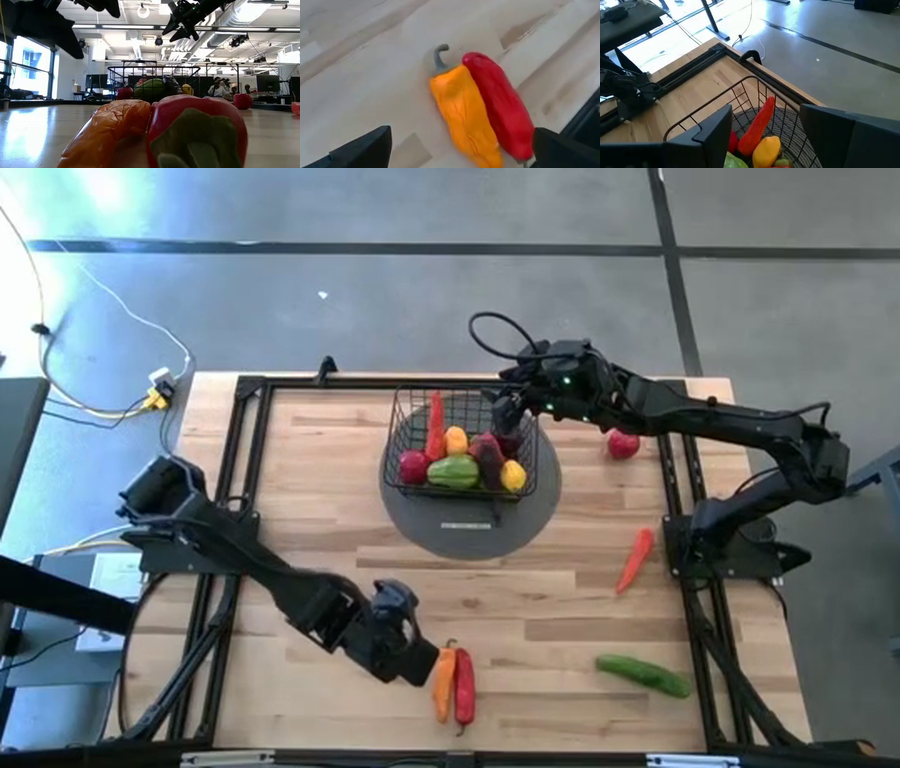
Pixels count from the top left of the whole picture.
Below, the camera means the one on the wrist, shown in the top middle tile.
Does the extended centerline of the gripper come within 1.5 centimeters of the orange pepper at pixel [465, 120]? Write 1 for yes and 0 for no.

0

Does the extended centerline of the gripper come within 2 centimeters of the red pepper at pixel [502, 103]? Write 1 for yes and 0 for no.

0

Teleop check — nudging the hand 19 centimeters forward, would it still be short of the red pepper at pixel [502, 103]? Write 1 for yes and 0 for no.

0

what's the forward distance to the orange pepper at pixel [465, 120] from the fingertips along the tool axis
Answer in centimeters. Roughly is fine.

8

